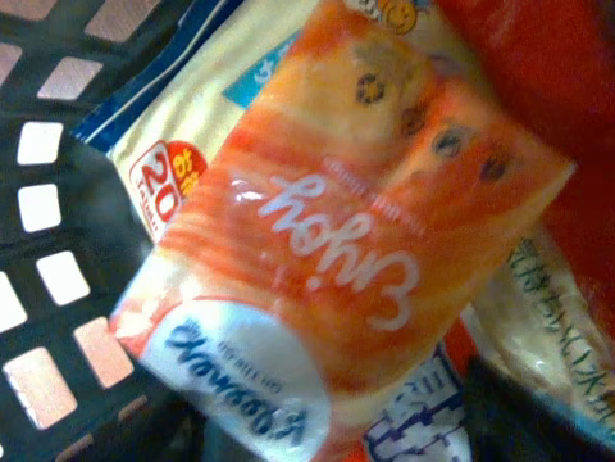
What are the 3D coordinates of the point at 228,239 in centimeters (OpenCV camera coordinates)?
(-1.3, 0.1, 7.2)

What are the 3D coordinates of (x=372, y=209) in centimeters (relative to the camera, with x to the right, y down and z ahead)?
(1.1, -0.3, 6.8)

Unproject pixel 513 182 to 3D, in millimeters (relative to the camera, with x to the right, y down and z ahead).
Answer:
(34, -8, 66)

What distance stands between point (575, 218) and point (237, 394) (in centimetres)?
8.3

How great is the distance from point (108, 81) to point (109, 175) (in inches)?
1.57

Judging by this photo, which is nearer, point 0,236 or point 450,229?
point 450,229

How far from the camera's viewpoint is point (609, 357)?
89mm

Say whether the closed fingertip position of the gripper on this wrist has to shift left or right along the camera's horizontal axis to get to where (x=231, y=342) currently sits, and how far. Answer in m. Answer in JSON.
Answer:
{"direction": "left", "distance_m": 0.019}

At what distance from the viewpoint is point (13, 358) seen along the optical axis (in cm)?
14.5

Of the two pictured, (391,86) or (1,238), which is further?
(1,238)

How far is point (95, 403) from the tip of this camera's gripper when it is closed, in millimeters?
106

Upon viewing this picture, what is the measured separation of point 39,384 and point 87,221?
0.06 metres

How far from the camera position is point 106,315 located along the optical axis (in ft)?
0.56

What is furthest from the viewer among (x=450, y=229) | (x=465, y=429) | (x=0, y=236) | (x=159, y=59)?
(x=0, y=236)

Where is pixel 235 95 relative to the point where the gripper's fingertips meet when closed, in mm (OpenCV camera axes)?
(-24, -67, 8)

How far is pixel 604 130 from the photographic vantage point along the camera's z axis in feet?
0.28

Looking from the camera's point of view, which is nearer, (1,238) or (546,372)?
(546,372)

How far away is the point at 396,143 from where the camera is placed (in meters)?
0.07

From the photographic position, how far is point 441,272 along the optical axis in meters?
0.07

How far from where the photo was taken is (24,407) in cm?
14.2

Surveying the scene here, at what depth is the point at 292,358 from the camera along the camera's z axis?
7.2cm

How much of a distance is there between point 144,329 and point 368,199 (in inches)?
1.79

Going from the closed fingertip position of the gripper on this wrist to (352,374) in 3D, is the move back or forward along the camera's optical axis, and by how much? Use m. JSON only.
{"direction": "back", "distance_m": 0.023}

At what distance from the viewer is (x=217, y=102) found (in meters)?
0.11

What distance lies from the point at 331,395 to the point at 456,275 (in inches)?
1.20

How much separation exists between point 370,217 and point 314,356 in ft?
0.08

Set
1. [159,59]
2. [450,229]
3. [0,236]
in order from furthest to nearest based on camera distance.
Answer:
[0,236] > [159,59] > [450,229]
